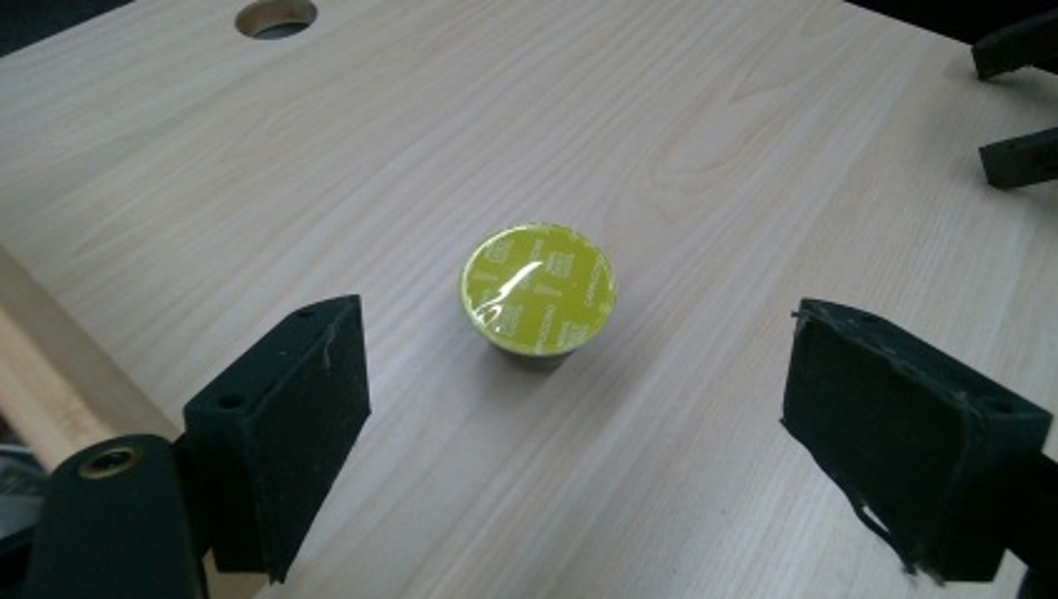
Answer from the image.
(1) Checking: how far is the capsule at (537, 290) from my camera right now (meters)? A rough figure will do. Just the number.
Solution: 0.18
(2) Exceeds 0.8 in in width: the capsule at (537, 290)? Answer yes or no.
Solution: Yes
